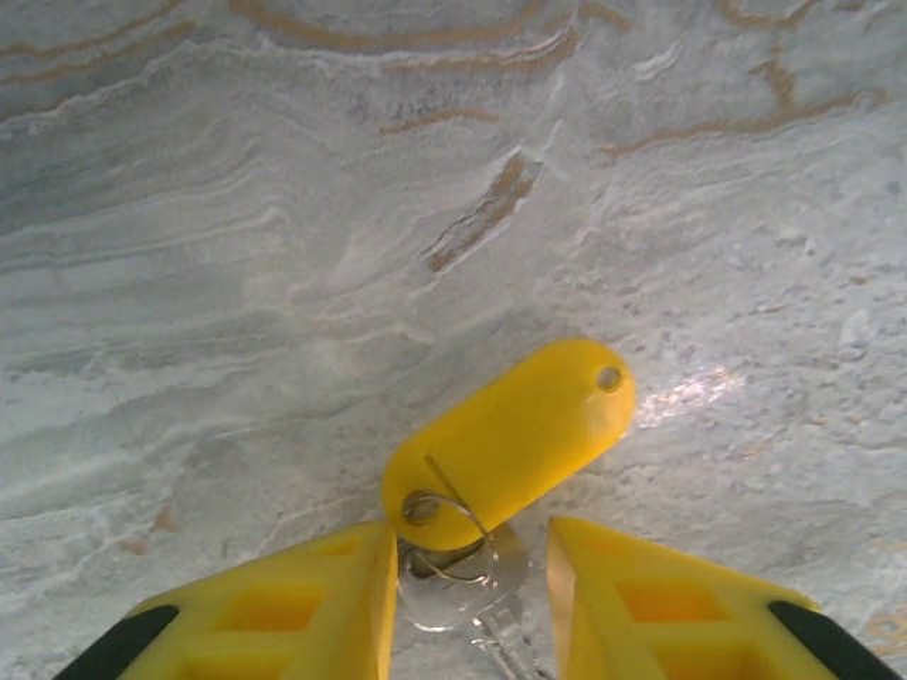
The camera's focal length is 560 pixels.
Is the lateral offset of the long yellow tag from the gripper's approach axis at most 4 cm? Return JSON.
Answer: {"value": true}
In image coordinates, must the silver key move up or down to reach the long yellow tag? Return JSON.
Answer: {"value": "up"}
